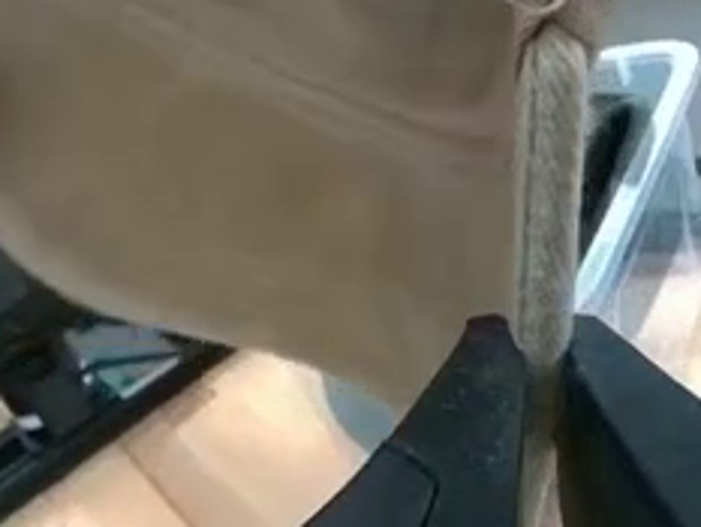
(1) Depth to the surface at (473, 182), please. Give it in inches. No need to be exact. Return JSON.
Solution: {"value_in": 6}
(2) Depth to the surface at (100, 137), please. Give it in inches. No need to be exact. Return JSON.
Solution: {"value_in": 7}
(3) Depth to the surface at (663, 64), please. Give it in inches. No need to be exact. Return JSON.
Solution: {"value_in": 21}
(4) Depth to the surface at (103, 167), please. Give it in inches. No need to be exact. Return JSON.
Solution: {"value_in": 7}
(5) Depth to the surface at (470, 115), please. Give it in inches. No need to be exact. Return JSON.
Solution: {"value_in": 6}
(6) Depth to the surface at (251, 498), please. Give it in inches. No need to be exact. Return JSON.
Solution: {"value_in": 23}
